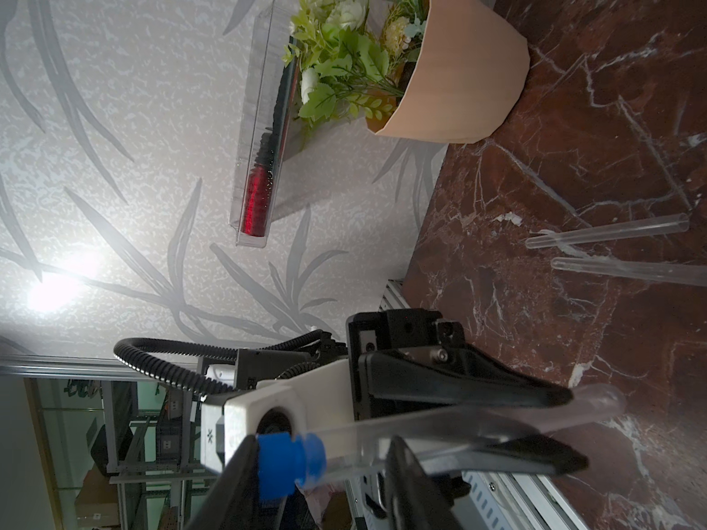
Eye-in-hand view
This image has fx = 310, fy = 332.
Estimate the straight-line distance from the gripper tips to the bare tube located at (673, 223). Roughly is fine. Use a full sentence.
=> The Euclidean distance from the gripper fingertips to the bare tube located at (673, 223) is 36 cm.
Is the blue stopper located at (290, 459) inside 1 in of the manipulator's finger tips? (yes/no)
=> Yes.
